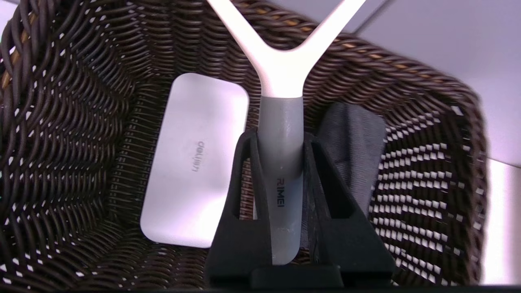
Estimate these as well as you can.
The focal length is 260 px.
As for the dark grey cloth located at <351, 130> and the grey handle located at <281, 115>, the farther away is the dark grey cloth.
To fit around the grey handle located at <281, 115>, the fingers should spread one inch.
